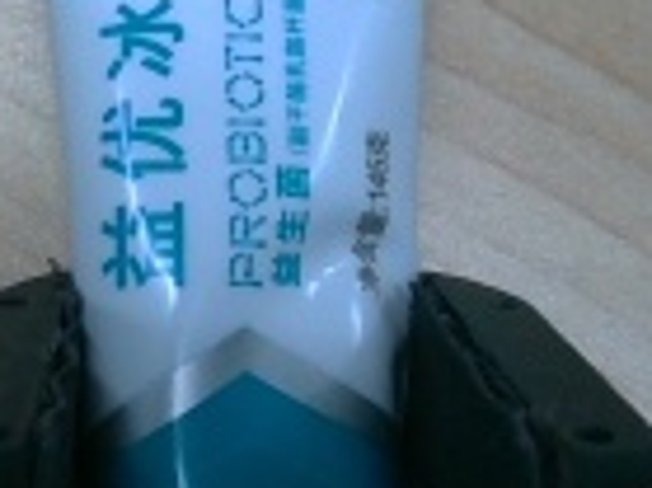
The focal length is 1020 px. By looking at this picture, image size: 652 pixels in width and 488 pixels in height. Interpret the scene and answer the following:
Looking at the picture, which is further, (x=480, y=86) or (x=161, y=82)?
(x=480, y=86)

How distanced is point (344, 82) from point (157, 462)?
0.119 feet

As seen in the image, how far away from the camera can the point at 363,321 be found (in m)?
0.089

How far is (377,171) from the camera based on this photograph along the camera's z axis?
0.299ft

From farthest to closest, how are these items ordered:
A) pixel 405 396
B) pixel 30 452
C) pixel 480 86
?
pixel 480 86 > pixel 405 396 > pixel 30 452

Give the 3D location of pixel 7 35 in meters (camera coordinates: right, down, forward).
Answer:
(-0.037, -0.024, 0.114)

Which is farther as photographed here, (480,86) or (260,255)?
(480,86)

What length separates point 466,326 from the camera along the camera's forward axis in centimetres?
8.6

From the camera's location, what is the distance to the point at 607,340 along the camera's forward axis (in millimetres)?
119

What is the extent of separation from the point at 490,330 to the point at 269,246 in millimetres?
19

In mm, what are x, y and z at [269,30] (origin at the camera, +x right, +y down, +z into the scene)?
(-5, -18, 90)

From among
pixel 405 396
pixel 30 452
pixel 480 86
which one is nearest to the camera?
pixel 30 452

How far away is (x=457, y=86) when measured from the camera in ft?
0.393

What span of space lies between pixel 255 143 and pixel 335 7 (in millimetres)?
14

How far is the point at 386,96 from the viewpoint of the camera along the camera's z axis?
92 mm

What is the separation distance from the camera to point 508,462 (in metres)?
0.075

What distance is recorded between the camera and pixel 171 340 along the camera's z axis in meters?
0.085

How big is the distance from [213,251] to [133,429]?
17 millimetres

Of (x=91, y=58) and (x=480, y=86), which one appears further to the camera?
(x=480, y=86)

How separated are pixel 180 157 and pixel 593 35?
57 mm

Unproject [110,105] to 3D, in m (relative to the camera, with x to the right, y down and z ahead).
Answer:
(-0.019, -0.012, 0.087)

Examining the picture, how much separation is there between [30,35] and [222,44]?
0.119 ft

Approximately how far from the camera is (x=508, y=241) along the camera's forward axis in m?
0.119
